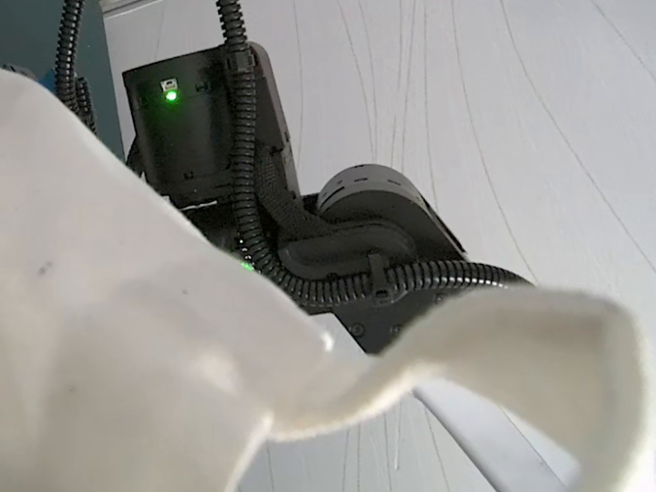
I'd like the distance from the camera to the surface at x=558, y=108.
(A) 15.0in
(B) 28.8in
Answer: B
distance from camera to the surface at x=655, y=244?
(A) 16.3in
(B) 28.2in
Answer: B
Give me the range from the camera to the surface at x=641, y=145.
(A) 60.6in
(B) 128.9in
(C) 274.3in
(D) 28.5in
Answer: D
